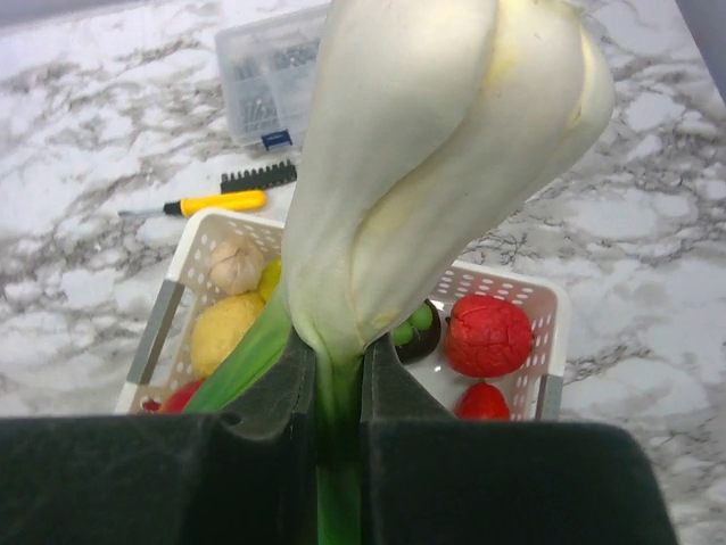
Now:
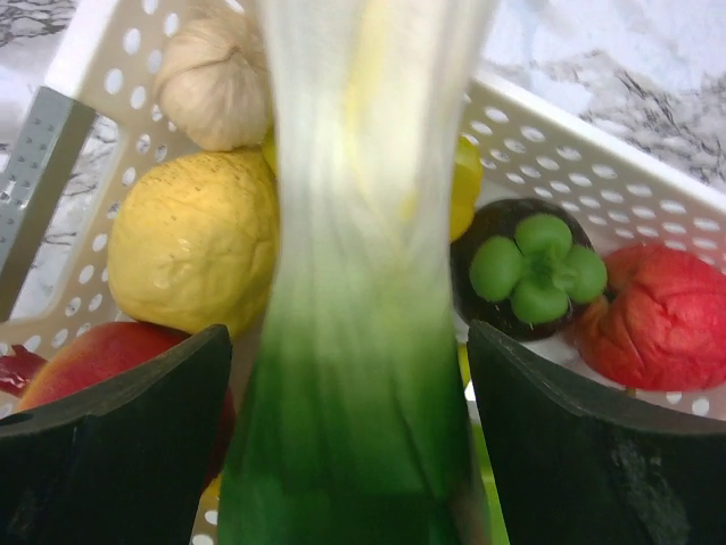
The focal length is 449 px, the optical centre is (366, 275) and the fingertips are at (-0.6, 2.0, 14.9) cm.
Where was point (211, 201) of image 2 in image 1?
[233, 314]
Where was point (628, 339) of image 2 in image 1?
[454, 343]
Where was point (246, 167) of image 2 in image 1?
[248, 298]
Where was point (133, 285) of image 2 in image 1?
[203, 358]
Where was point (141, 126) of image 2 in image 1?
[202, 291]
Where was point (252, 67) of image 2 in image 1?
[246, 255]
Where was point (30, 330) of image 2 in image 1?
[155, 393]
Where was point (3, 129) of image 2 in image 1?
[133, 310]
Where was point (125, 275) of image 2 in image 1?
[199, 355]
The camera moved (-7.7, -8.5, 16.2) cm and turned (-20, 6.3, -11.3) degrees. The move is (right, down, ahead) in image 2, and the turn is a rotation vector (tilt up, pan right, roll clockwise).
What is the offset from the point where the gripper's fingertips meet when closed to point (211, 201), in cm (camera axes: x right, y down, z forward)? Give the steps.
Same point in image 1: (233, 314)
Lens distortion: small
Corrected for the turn = (233, 314) rotated by (20, -6.3, 11.3) degrees = (181, 119)
Disparity in y = 119 - 201 = -82 px
Pixels from centre = 119 - 275 = -156 px
Depth = (focal length * move down - pixels from centre * move ahead) / disparity = (449 * (-8.5) - (-156) * 16.2) / (-82) = (-3816.5 - (-2527.2)) / (-82) = -1289.3 / (-82) = 15.7 cm
Right of the camera = (x - centre x) * depth / focal length = (211 - 366) * 15.7 / 449 = -5.4 cm
Down from the camera = (y - centre y) * depth / focal length = (201 - 275) * 15.7 / 449 = -2.6 cm
Offset = (right, down, depth) - fingertips = (-5.4, -2.6, 15.7) - (-0.6, 2.0, 14.9) = (-4.8, -4.6, 0.8) cm
Between the fingers? no
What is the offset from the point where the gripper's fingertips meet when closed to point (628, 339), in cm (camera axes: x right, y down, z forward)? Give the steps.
Same point in image 1: (454, 343)
Lens distortion: small
Corrected for the turn = (454, 343) rotated by (20, -6.3, 11.3) degrees = (404, 197)
Disparity in x = 404 - 628 = -224 px
Pixels from centre = 404 - 366 = 38 px
Depth = (focal length * move right - pixels from centre * move ahead) / disparity = (449 * (-7.7) - 38 * 16.2) / (-224) = (-3457.3 - 615.6) / (-224) = -4072.9 / (-224) = 18.2 cm
Right of the camera ~ 10.8 cm
Down from the camera ~ 2.6 cm
Offset = (right, down, depth) - fingertips = (10.8, 2.6, 18.2) - (-0.6, 2.0, 14.9) = (11.4, 0.6, 3.3) cm
Between the fingers? no
